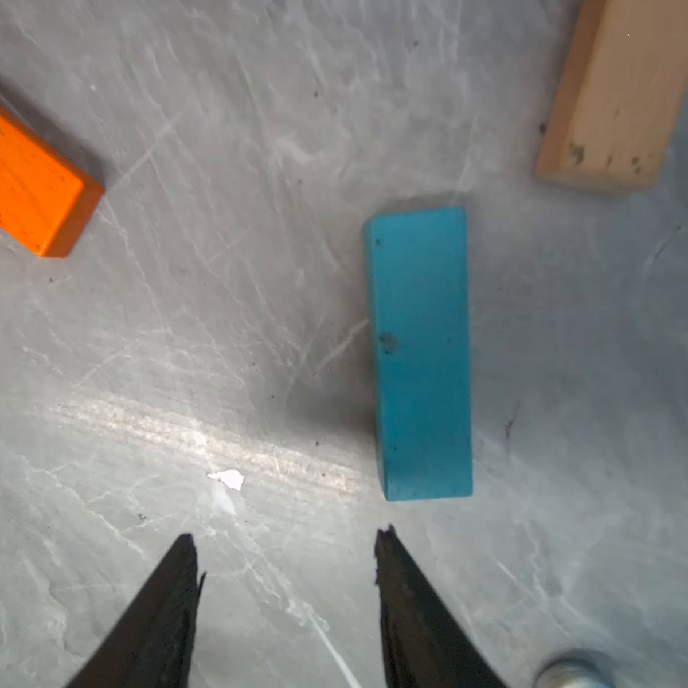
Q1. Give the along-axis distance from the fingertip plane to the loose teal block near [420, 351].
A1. Approximately 5cm.

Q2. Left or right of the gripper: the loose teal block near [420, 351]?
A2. The answer is right.

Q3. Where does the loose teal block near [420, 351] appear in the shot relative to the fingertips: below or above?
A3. In the shot, the loose teal block near [420, 351] is above the fingertips.

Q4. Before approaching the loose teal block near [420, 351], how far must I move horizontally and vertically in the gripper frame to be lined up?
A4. It's 4cm to the right and 3cm up in the gripper's frame.

